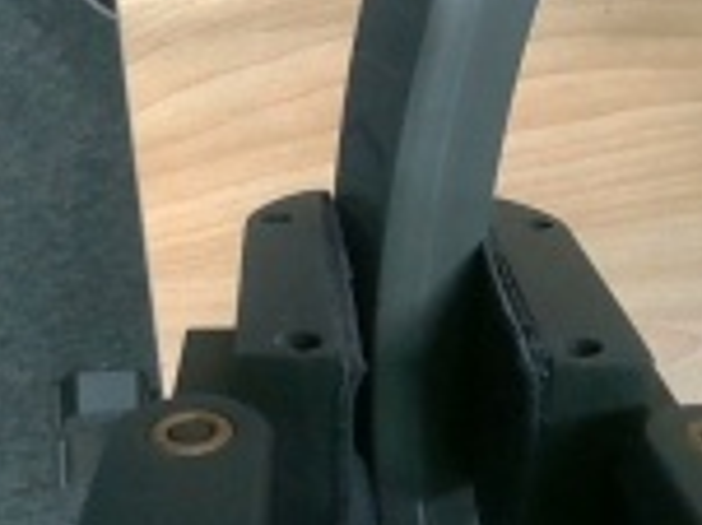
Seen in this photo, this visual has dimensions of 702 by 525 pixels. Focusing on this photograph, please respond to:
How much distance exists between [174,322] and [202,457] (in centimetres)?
30.4

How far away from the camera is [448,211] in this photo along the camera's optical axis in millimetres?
90

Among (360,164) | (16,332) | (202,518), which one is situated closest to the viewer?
(202,518)

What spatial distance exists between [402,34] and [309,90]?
0.924 ft

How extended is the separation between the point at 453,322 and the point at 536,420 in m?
0.017

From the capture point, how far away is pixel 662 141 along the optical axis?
405mm

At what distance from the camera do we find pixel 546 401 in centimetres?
7.9

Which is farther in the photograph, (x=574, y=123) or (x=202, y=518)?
(x=574, y=123)

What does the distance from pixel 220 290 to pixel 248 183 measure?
0.041 meters

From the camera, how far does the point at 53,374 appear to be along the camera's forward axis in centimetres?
99.8

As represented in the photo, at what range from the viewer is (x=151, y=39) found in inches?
13.71

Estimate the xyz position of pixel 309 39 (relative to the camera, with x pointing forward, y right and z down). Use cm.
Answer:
(36.2, -1.5, -8.1)

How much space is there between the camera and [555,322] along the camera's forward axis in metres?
0.084

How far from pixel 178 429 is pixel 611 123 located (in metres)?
0.348

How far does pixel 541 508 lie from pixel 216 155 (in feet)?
0.963

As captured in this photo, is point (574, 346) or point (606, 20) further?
point (606, 20)

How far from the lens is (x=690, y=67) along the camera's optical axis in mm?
401

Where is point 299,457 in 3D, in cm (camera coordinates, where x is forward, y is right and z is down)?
(8.2, -0.4, 1.6)

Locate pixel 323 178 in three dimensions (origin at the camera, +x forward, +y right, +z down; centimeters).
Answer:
(37.4, -1.1, -3.1)

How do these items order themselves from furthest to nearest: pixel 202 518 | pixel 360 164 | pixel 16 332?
pixel 16 332
pixel 360 164
pixel 202 518

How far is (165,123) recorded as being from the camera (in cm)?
35.5

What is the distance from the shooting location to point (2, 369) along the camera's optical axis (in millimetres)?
985
